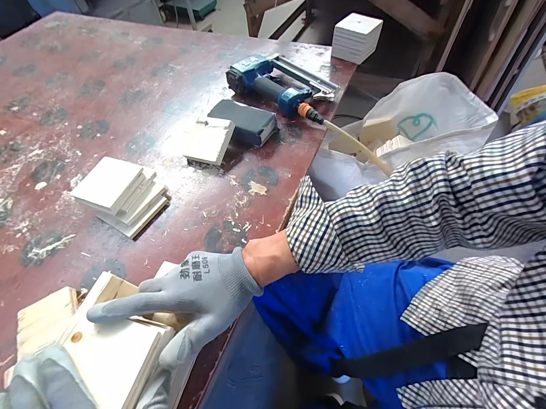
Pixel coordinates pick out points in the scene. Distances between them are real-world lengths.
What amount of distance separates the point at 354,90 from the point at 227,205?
123.7 centimetres

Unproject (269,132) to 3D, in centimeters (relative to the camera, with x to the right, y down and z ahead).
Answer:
(-0.7, -15.3, 54.0)

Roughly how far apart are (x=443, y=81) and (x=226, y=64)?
548 millimetres

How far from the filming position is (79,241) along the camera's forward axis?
434 millimetres

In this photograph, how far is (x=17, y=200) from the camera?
49.0 cm

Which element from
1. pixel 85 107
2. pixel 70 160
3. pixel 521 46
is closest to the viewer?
pixel 70 160

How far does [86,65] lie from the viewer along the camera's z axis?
2.390 ft

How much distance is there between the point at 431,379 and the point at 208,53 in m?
0.875

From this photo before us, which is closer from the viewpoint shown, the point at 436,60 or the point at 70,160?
the point at 70,160

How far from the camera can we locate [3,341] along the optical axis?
356 mm

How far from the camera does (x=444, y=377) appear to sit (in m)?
0.326

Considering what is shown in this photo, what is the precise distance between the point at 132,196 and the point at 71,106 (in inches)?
15.43

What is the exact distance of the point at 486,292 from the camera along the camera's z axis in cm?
35.2

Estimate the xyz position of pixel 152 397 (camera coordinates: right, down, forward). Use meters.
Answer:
(-0.112, 0.180, 0.236)

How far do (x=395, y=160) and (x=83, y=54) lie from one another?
92.5 centimetres

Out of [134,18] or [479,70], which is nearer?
[479,70]

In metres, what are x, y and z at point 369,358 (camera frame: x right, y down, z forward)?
(0.152, 0.242, 0.401)

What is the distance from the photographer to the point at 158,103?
2.043 ft

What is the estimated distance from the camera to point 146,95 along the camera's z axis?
64.8 cm

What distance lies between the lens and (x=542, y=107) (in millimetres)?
1213

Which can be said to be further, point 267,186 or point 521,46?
point 521,46

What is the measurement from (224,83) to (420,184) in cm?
54.5

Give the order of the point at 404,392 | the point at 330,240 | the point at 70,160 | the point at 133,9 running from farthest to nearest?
the point at 133,9 → the point at 70,160 → the point at 404,392 → the point at 330,240
